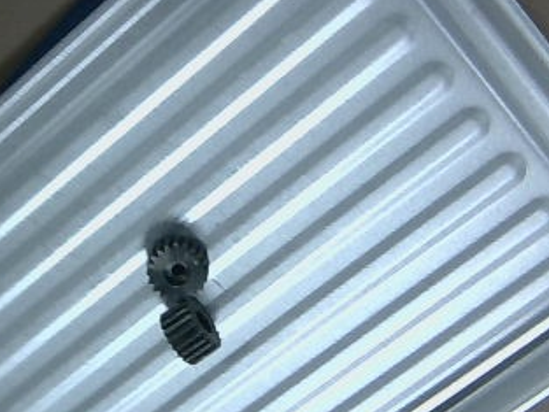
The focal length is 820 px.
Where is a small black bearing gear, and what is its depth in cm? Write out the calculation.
Location: (190, 328)
Opposite edges: (174, 306), (208, 355)
Apparent size = sqrt((208 - 174)^2 + (355 - 306)^2) = 60 px
True size ≈ 2.0 cm
Depth = focal length * true size / apparent size = 820 * 2.0 / 60 = 27.3 cm
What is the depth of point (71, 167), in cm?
28.4
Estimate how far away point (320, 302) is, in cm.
28.9
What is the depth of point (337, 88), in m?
0.271
